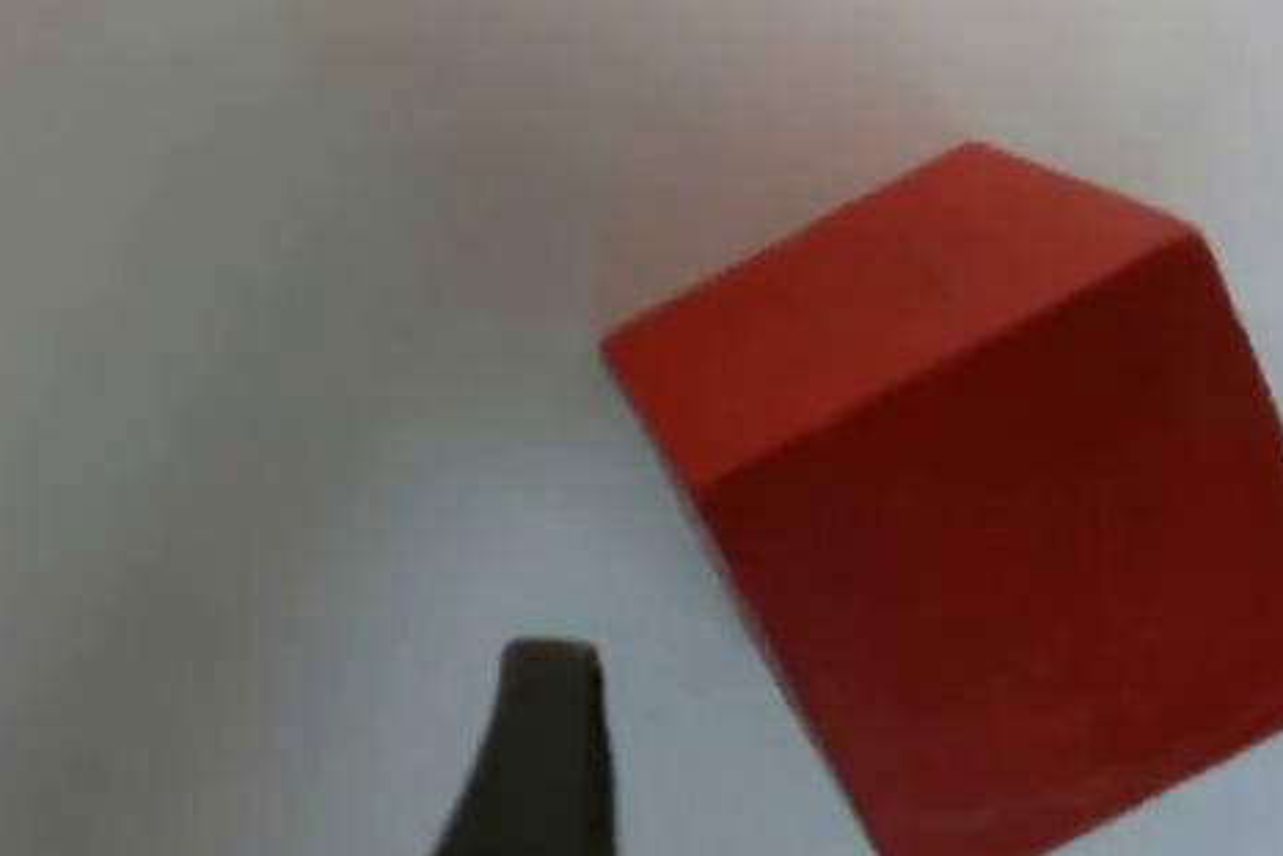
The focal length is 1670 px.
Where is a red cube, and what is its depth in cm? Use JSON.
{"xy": [967, 430], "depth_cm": 14.1}
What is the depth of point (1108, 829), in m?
0.21
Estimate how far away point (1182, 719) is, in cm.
14.8
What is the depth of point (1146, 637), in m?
0.15
